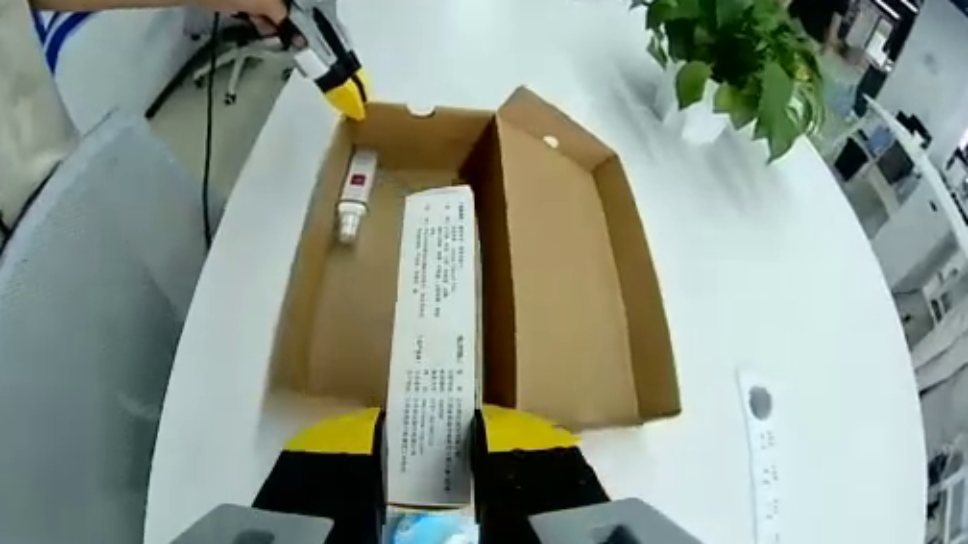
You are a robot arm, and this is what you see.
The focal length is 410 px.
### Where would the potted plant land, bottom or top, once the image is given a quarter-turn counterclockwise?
top

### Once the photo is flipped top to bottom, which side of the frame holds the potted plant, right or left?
right

